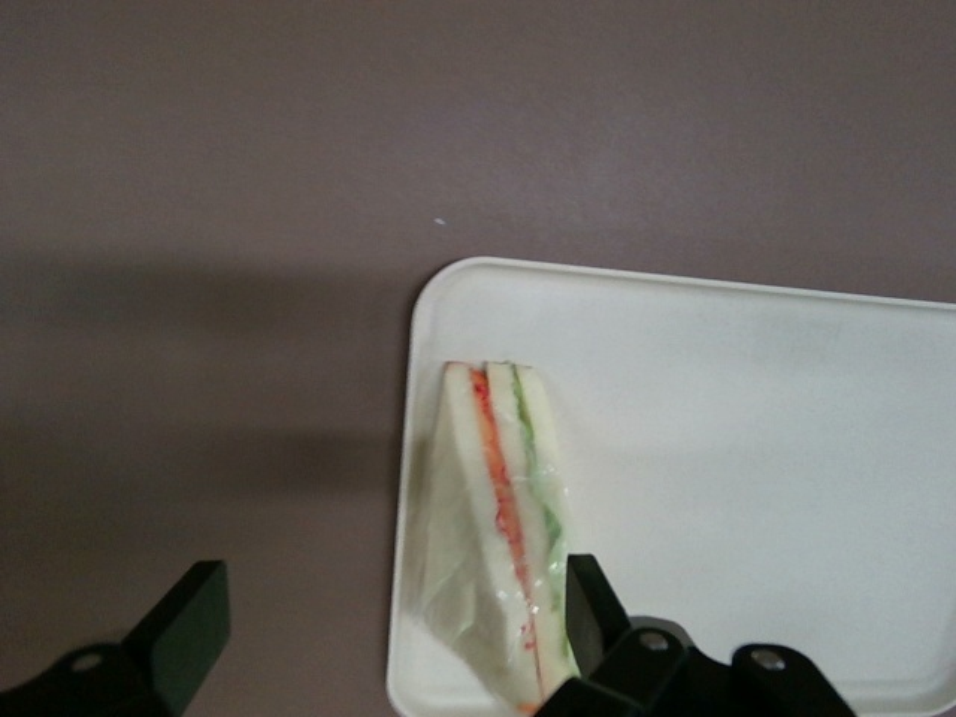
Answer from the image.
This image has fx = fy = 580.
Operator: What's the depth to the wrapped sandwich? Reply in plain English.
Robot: The distance from the camera to the wrapped sandwich comes out to 0.239 meters.
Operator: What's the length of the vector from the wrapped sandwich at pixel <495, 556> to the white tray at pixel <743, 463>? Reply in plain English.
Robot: Straight-line distance, the wrapped sandwich at pixel <495, 556> to the white tray at pixel <743, 463>: 0.167 meters.
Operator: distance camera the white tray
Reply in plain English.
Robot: From where the picture was taken, the white tray is about 0.325 meters away.
